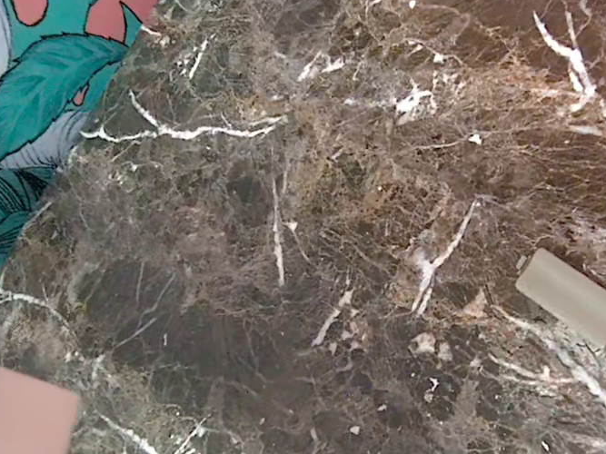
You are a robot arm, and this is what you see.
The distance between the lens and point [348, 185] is 42.0 cm.
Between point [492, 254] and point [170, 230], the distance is 29.2 cm.
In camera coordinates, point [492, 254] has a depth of 32.3 cm.
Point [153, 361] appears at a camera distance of 47.7 cm.
